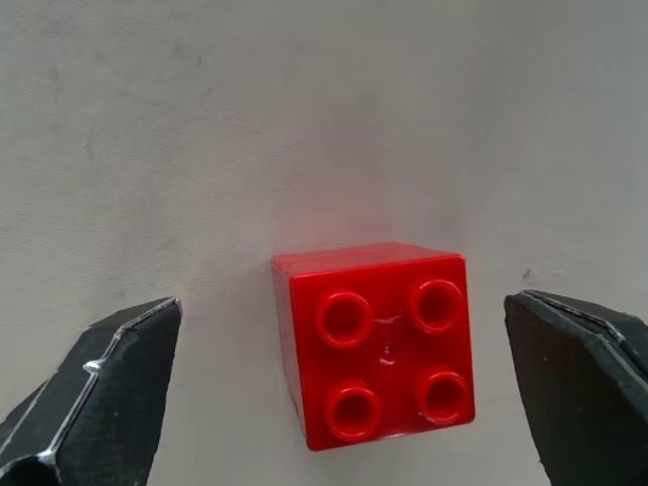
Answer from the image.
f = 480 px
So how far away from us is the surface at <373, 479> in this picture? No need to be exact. Roughly 4in from the viewpoint.
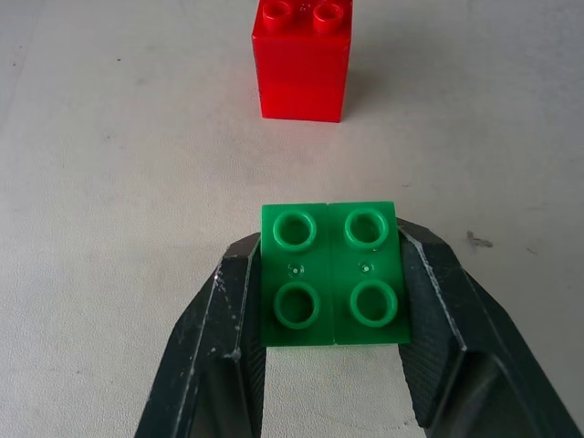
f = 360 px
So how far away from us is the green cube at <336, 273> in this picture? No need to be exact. Roughly 3in from the viewpoint.
